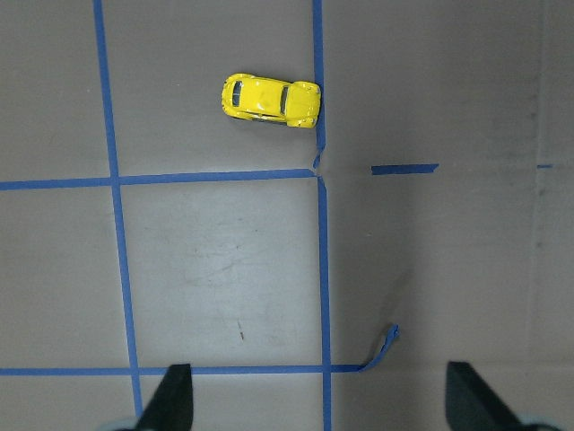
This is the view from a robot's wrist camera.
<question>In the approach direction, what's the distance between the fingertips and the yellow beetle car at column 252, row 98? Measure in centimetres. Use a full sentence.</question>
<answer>The remaining forward travel before the fingers are even with the yellow beetle car at column 252, row 98 is 29.4cm.</answer>
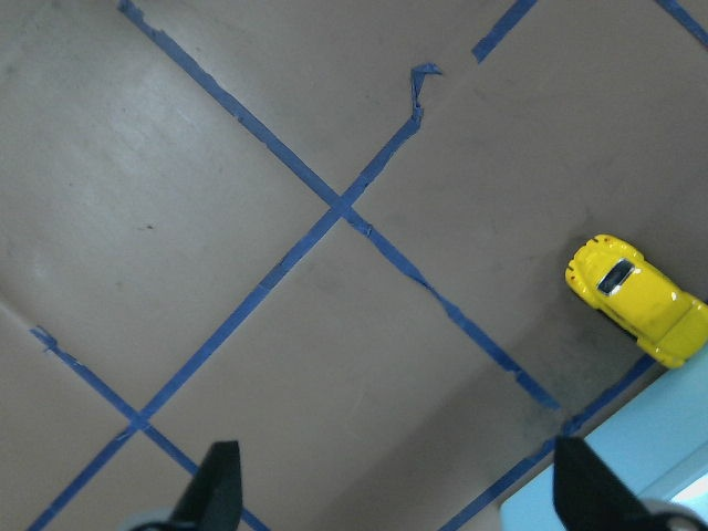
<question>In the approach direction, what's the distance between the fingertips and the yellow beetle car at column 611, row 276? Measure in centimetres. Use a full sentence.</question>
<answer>The remaining forward travel before the fingers are even with the yellow beetle car at column 611, row 276 is 17.8cm.</answer>
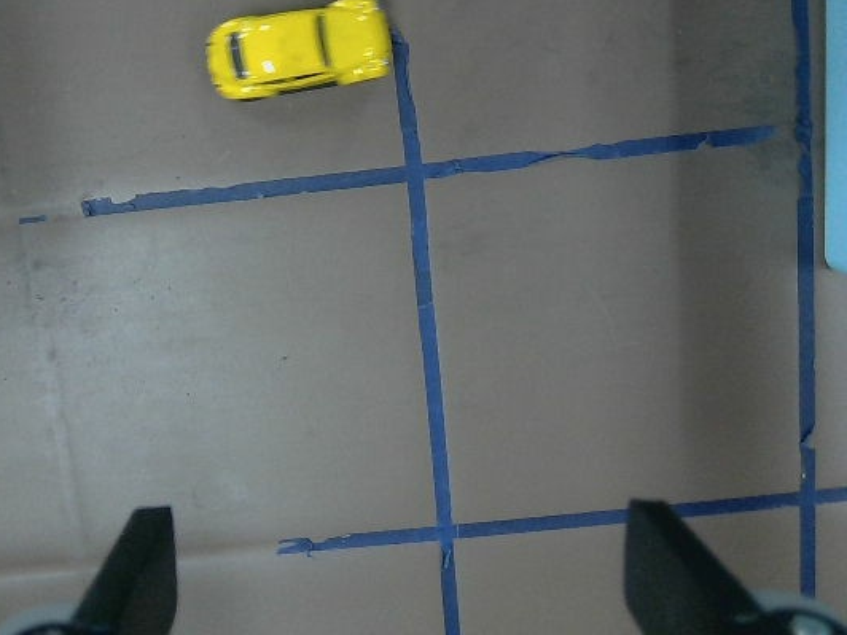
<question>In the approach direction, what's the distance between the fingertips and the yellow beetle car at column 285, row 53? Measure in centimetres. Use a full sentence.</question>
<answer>The remaining forward travel before the fingers are even with the yellow beetle car at column 285, row 53 is 28.3cm.</answer>
